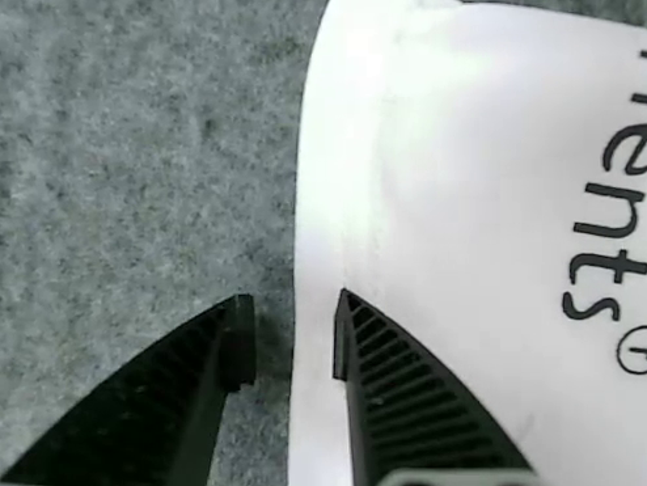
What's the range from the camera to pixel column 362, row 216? Around 129 mm.
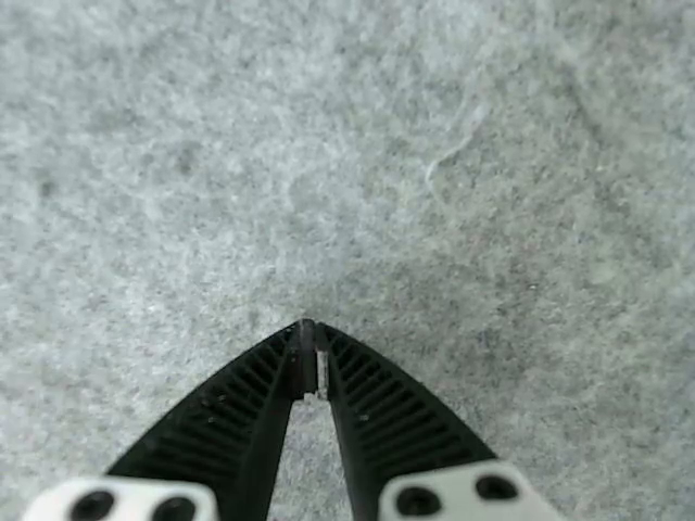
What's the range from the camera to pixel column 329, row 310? Around 123 mm.
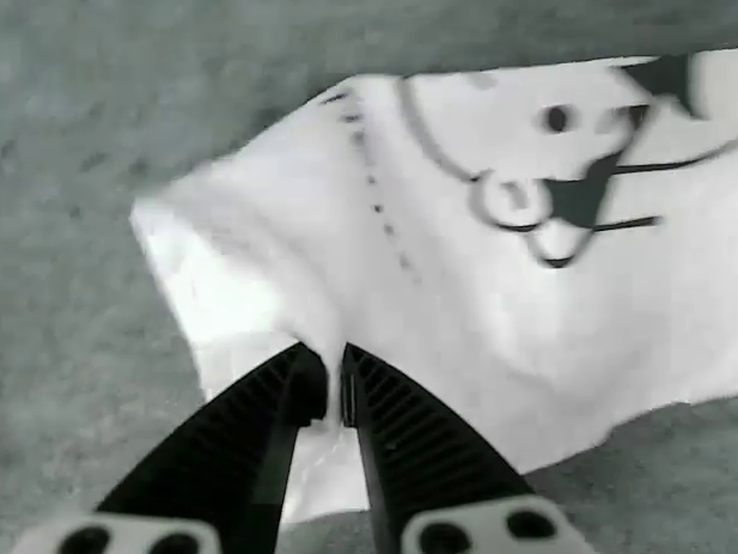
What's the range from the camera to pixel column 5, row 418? Around 213 mm.
